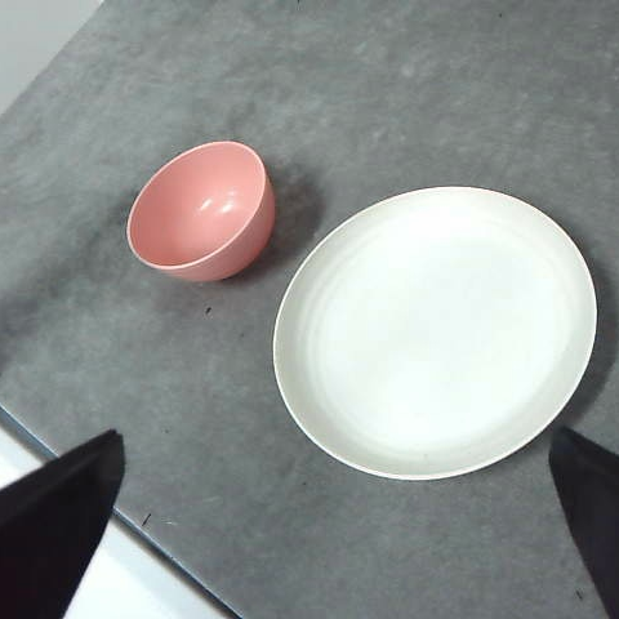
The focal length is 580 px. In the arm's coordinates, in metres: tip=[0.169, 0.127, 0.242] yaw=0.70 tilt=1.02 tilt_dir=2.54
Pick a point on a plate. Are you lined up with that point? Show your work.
Plate: at (436, 329)
Where the gripper would land if lowered vertically: (512, 597)
Offset right in the image: about -0.021 m
Offset up in the image: about 0.155 m
Image right, in the arm's axes = (cos(yaw), sin(yaw)) = (cos(0.70), sin(0.70)) = (0.765, 0.644)
Image up, in the arm's axes = (-sin(yaw), cos(yaw)) = (-0.644, 0.765)
Move = offset right * image right + offset up * image up = -0.021 * (0.765, 0.644) + 0.155 * (-0.644, 0.765) = (-0.116, 0.105) m
Goal = tip + move = (0.169, 0.127) + (-0.116, 0.105) = (0.053, 0.232) m
Length of the move = sqrt((-0.116)^2 + 0.105^2) = 0.156 m
Lined up (within 0.02 m)? 0.156 >= 0.02, so no
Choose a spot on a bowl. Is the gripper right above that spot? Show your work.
Bowl: at (200, 210)
Where the gripper would land if lowered vertically: (512, 597)
Offset right in the image: about -0.208 m
Offset up in the image: about 0.303 m
Image right, in the arm's axes = (cos(yaw), sin(yaw)) = (cos(0.70), sin(0.70)) = (0.765, 0.644)
Image up, in the arm's axes = (-sin(yaw), cos(yaw)) = (-0.644, 0.765)
Move = offset right * image right + offset up * image up = -0.208 * (0.765, 0.644) + 0.303 * (-0.644, 0.765) = (-0.354, 0.098) m
Goal = tip + move = (0.169, 0.127) + (-0.354, 0.098) = (-0.185, 0.225) m
Length of the move = sqrt((-0.354)^2 + 0.098^2) = 0.367 m
Lined up (within 0.02 m)? 0.367 >= 0.02, so no
